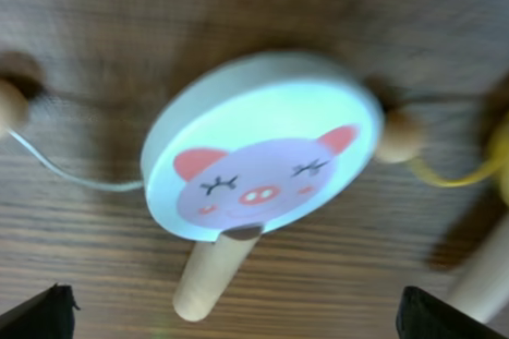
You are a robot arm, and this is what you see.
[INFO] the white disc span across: 4.5 centimeters
